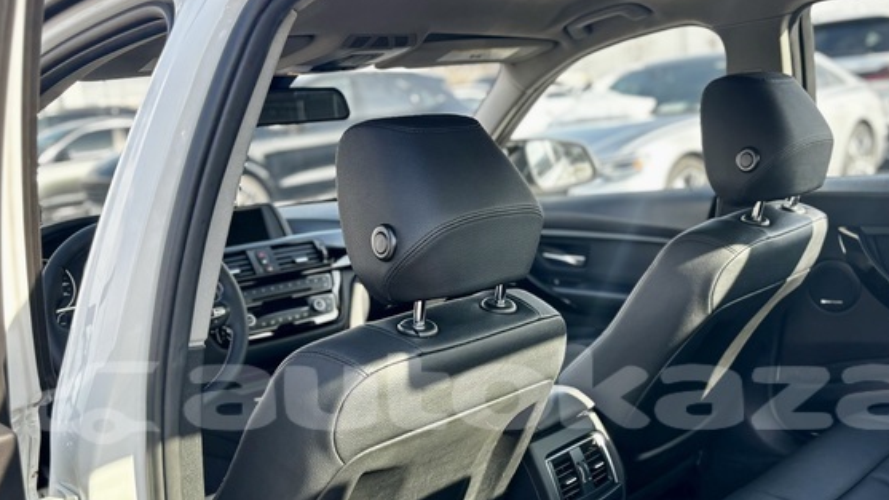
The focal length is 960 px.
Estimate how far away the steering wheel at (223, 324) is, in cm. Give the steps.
Endpoints: (42, 308), (246, 308)
Physical size ≈ 37.7 cm
Size in the image = 246 - 42 = 204 px
Distance = focal length · physical size / size in the image = 960 · 37.7 / 204 = 177.4 cm
